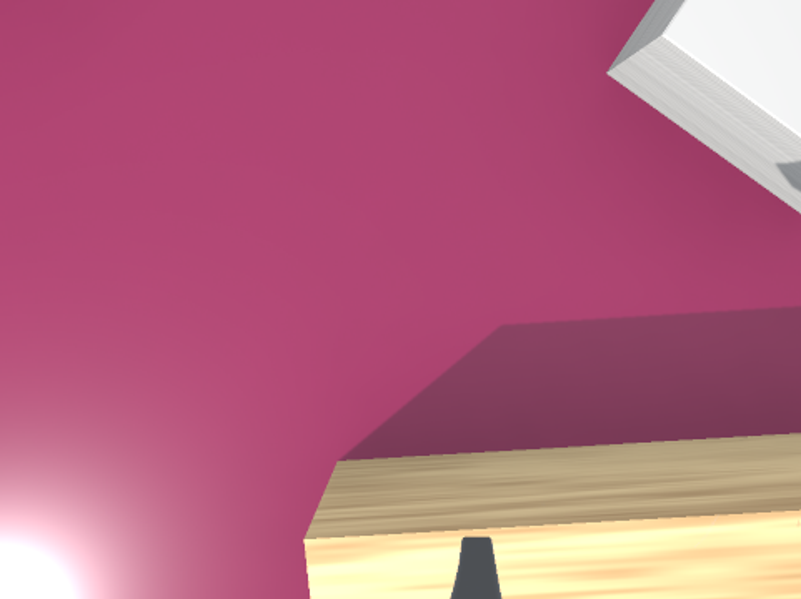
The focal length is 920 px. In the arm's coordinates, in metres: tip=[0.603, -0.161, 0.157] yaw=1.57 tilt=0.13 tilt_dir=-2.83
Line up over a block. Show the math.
Block: at (643, 578)
Going straight down, the gripper lands at: (607, 403)
Offset right in the picture ≈ 0.001 m
Offset up in the picture ≈ -0.023 m
Picture right, in the arm's axes = (cos(yaw), sin(yaw)) = (cos(1.57), sin(1.57)) = (0.001, 1.000)
Picture up, in the arm's axes = (-sin(yaw), cos(yaw)) = (-1.000, 0.001)
Move = offset right · picture right + offset up · picture up = 0.001 · (0.001, 1.000) + (-0.023) · (-1.000, 0.001) = (0.023, 0.001) m
New position = tip + move = (0.603, -0.161) + (0.023, 0.001) = (0.626, -0.160) m
Distance to move = √(0.023² + 0.001²) = 0.023 m
Lined up before the move (within 0.02 m)? 0.023 ≥ 0.02, so no
